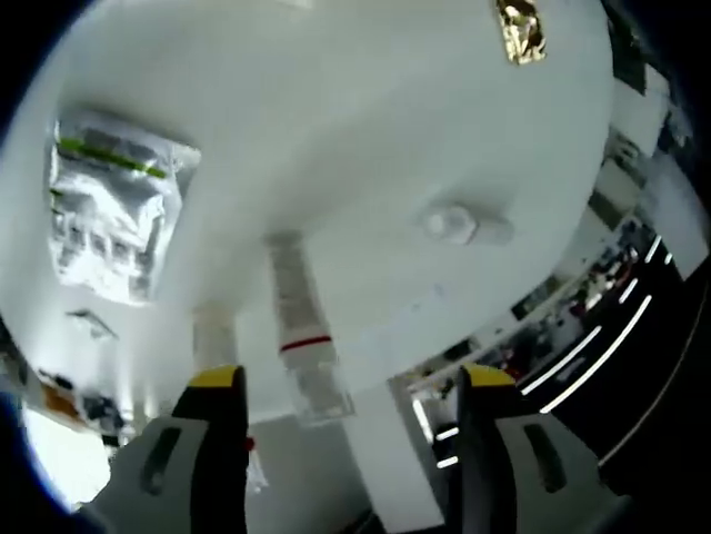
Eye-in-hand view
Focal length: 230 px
**Question:** Roughly how far is the surface at 304,278 from the surface at 438,251 in the actual scene, in cm? Format: JSON
**Answer:** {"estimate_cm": 16.9}

**Question:** Give the 3D distance separating the surface at 346,105 and the surface at 220,239. [cm] Format: JSON
**Answer:** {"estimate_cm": 11.8}

**Question:** Give the depth of the surface at 418,317 relative to the camera. [cm] Format: JSON
**Answer:** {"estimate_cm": 39.8}

**Question:** What distance is the surface at 304,278 from the camera at, in cm? Format: JSON
**Answer:** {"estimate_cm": 14.1}

**Question:** Depth of the surface at 346,105 from the viewer, in cm? Format: JSON
**Answer:** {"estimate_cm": 10.7}

**Question:** Relative to the camera, is the surface at 359,88 farther off than the surface at 220,239? Format: JSON
**Answer:** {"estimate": false}

**Question:** What depth would a depth sensor at the camera report for the surface at 449,207, in cm? Format: JSON
**Answer:** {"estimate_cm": 19.4}

